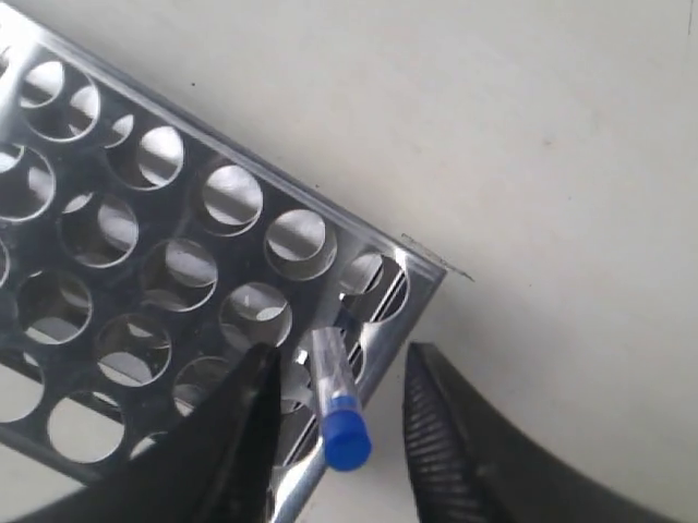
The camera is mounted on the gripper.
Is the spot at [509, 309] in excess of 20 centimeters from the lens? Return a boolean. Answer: True
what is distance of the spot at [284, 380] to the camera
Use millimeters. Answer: The depth is 167 millimeters.
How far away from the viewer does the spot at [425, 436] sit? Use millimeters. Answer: The depth is 98 millimeters.
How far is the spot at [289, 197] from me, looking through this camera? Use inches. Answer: About 6.3 inches from the camera.
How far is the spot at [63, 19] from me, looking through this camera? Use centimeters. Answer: About 23.3 centimeters from the camera.
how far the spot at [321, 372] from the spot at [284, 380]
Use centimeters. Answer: Approximately 1.3 centimeters.
